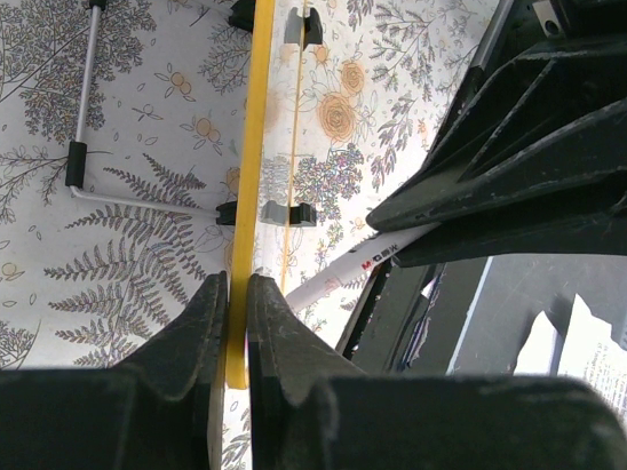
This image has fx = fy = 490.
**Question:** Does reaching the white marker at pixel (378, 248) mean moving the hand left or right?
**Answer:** Right.

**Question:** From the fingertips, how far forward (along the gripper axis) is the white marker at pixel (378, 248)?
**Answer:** 27 mm more.

